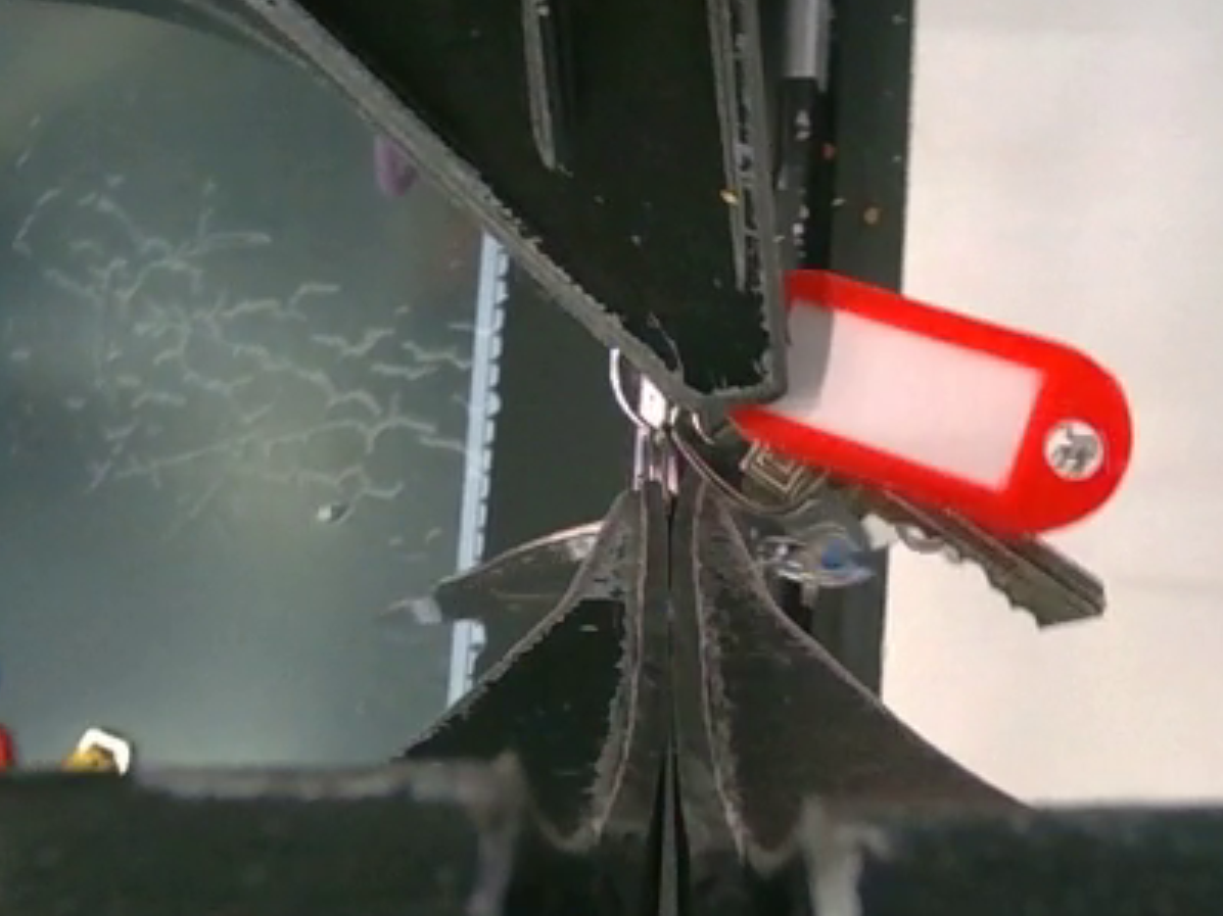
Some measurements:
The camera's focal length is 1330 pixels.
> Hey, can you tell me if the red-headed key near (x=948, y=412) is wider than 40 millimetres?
No
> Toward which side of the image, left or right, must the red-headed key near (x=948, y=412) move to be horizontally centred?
Left
